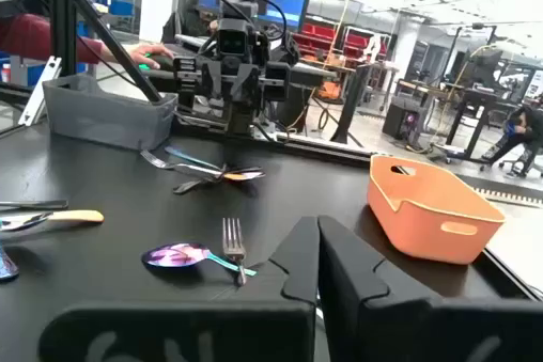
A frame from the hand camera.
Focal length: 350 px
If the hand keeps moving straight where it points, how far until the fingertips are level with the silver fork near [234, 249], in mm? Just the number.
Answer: 230
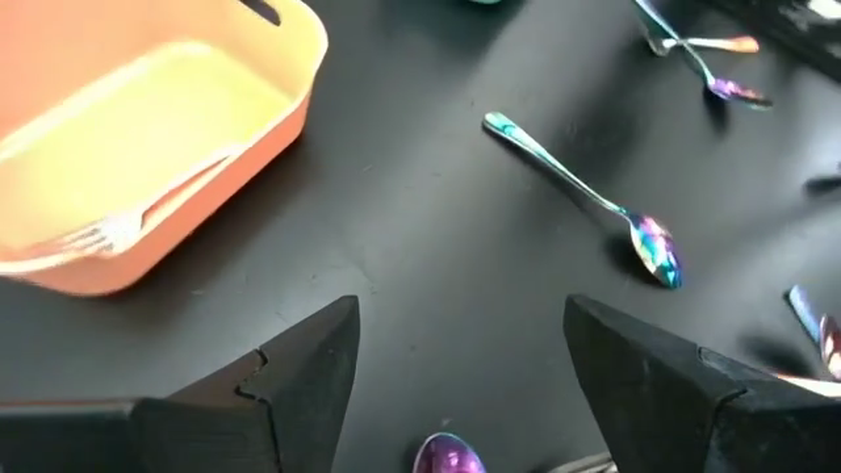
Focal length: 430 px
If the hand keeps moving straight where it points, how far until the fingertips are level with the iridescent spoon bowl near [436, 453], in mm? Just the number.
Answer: 83
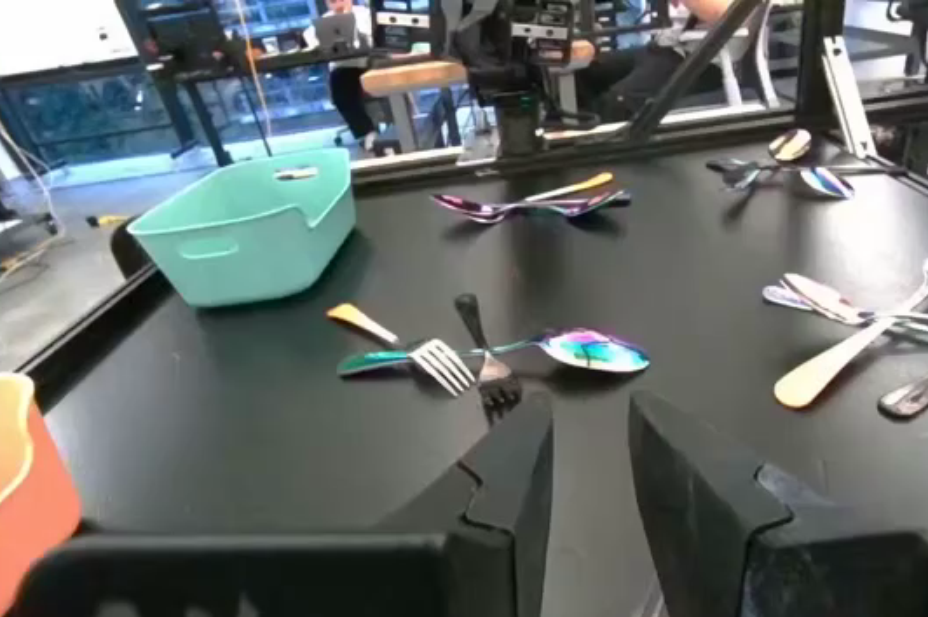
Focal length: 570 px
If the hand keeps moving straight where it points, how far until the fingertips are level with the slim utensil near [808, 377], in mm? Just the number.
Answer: 175
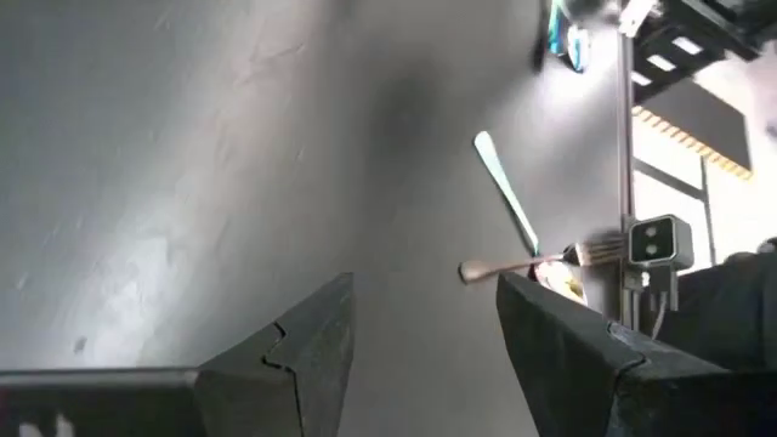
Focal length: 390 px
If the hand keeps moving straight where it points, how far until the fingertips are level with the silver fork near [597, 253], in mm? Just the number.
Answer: 241
